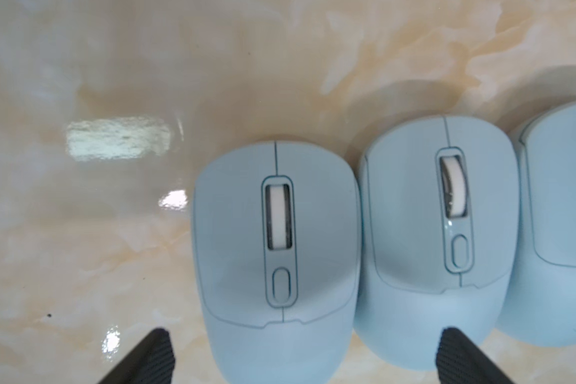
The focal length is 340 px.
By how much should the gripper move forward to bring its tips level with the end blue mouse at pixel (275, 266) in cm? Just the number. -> 2.0
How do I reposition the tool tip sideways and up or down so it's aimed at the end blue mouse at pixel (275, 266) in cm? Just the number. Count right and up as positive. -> -1.1, 1.0
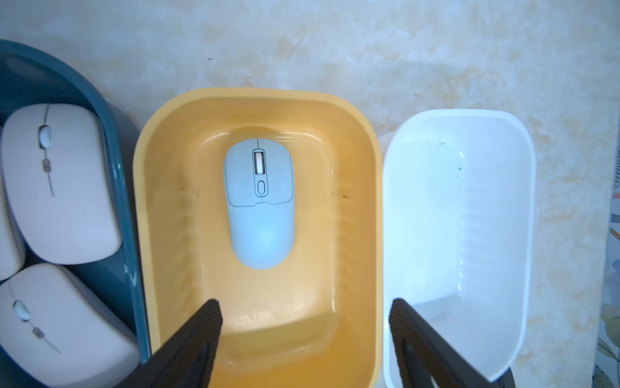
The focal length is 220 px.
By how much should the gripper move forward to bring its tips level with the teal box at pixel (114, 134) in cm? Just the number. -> 5.9
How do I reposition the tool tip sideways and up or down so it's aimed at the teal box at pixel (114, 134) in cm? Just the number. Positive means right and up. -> -10.8, 5.9
